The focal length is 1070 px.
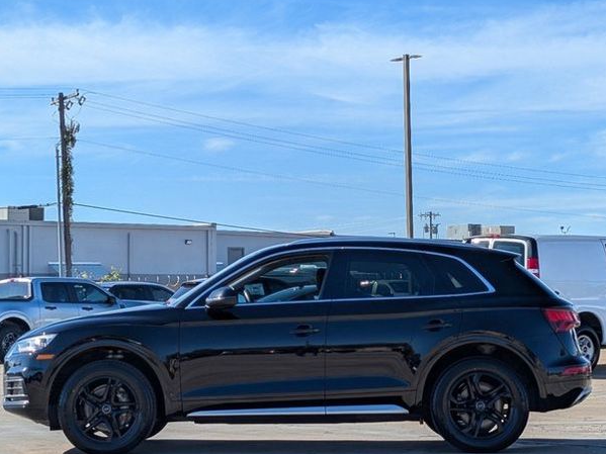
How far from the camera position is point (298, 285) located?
9.30 metres

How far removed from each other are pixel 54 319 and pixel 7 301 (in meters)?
1.03

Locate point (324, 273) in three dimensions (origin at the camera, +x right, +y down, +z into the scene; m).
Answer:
(0.18, 0.40, 9.26)

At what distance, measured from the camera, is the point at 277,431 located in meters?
10.8

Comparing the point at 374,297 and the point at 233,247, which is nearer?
the point at 374,297

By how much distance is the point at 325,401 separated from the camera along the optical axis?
8.92 m

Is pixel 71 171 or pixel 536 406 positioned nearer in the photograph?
pixel 536 406

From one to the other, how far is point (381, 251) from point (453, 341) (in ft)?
3.31

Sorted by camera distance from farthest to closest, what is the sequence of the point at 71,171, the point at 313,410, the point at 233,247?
1. the point at 233,247
2. the point at 71,171
3. the point at 313,410

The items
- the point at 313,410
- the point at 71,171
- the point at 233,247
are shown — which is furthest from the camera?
the point at 233,247

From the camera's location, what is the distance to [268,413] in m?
8.89

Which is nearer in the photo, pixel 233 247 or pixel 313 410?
pixel 313 410

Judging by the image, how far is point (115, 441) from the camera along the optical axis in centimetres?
895

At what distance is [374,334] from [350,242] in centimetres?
91

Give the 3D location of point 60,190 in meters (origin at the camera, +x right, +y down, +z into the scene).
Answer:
(-9.89, -1.48, 43.68)

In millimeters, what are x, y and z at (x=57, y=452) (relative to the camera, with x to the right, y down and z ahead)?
(-2142, 1966, 9342)

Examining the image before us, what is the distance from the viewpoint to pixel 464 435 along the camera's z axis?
8952mm

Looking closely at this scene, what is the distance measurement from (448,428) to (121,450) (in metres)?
2.73

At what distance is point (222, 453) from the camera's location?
9.32m

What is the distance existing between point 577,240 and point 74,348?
10.1 metres

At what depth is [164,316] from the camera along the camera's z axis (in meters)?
9.03

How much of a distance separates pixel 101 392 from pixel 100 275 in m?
43.6

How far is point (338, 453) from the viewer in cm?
917
